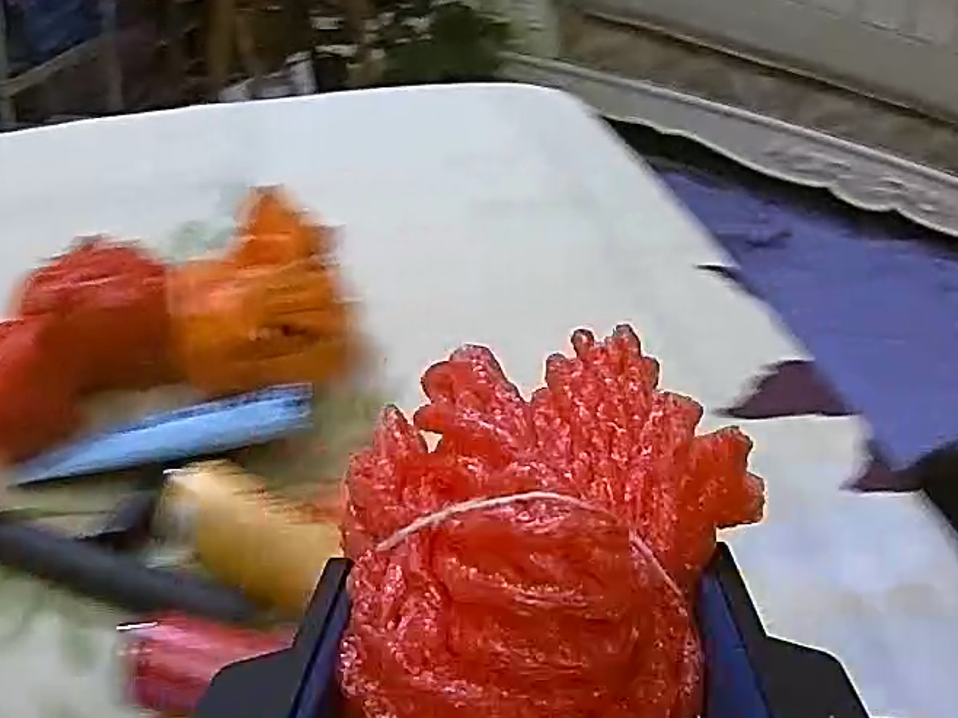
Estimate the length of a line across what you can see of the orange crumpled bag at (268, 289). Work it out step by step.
True span ≈ 5.1 cm
Edges: (168, 298), (344, 283)
Span in pixels = √((344 − 168)² + (298 − 283)²) = 177 px
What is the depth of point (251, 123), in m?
0.40
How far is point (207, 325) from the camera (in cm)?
22.4
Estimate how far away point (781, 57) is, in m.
1.50
